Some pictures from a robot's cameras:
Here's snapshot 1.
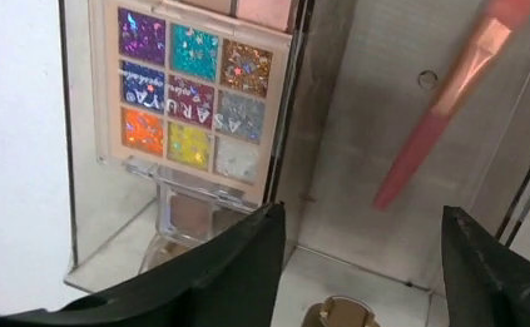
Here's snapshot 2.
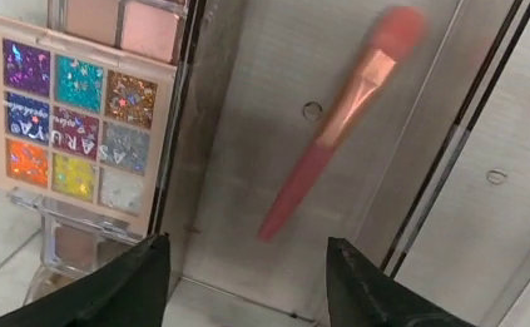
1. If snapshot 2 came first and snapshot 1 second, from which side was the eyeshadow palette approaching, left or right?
left
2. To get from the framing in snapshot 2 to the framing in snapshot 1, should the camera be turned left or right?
left
